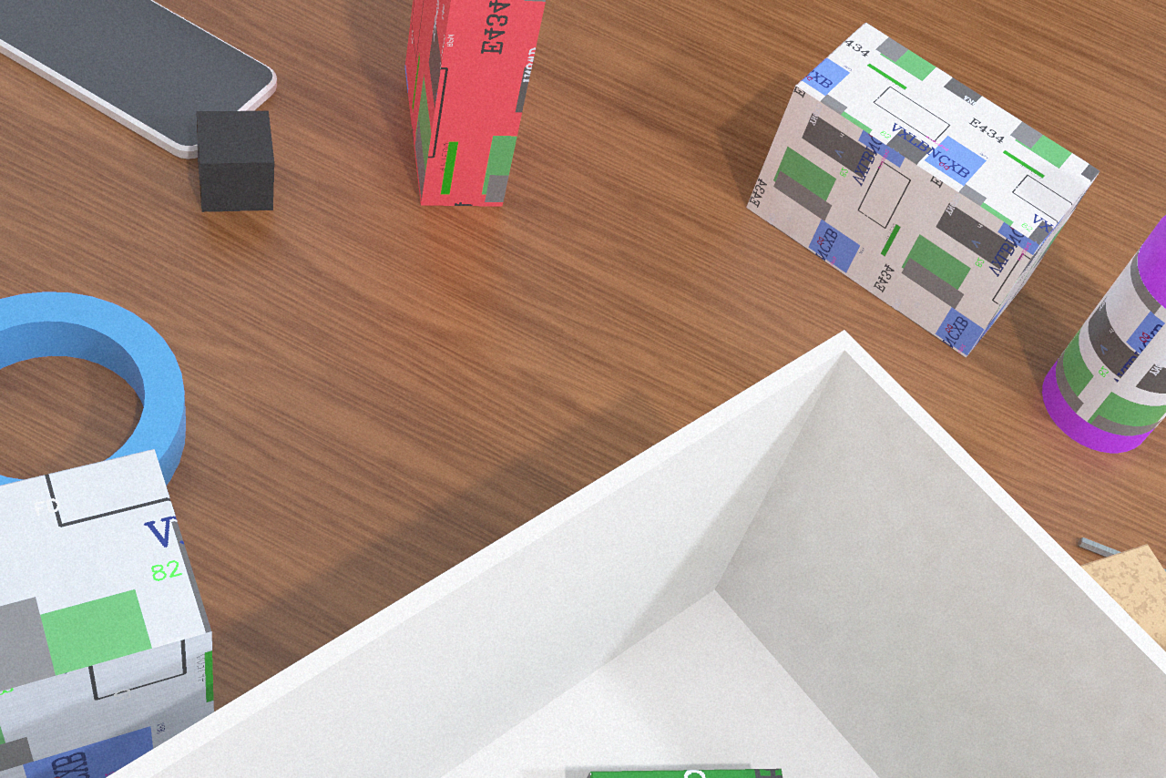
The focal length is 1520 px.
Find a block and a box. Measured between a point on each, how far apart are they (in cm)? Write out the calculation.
Block: pixel (235, 160), depth ≈ 67.4 cm
Box: pixel (916, 186), depth ≈ 68.5 cm
Difference in the image plane ≈ 30.5 cm
Depth difference = 68.5 − 67.4 = 1.1 cm
Distance = √(difference in the image plane² + depth difference²) = √(30.5² + 1.1²) = 30.5 cm
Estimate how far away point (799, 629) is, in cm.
59.0
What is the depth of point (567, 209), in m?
0.738
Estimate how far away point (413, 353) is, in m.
0.671
